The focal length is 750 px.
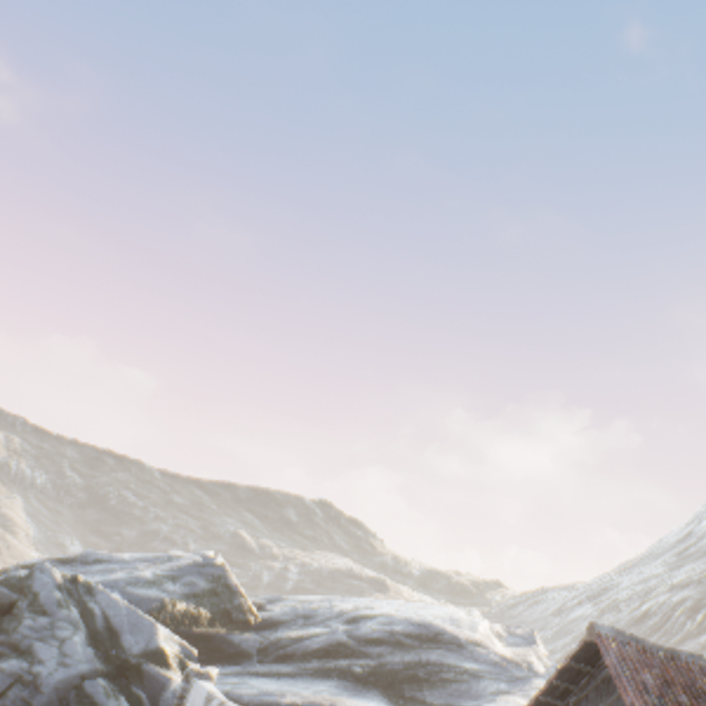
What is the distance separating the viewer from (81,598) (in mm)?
24447

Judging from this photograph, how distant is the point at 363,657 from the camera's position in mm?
29504

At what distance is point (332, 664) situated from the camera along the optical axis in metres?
28.7

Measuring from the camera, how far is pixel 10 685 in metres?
21.1

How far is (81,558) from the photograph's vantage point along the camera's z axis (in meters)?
33.1

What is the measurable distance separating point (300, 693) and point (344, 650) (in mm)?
4505

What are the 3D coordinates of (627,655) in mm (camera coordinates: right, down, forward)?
(5022, 5456, 13520)

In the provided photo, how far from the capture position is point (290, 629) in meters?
31.9

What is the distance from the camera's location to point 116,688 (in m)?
22.4

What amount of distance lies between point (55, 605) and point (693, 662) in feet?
58.3

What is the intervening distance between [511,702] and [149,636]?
13.0 metres

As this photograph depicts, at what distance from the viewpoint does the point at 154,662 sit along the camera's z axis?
23500 mm

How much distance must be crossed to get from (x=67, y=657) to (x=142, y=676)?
6.98 ft

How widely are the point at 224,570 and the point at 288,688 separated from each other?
23.1 feet

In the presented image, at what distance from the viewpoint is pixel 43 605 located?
2345 cm

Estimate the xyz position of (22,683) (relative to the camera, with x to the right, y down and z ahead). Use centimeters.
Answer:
(-835, 855, 2116)

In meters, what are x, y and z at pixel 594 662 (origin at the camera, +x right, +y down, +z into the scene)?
(4.61, 5.80, 14.13)
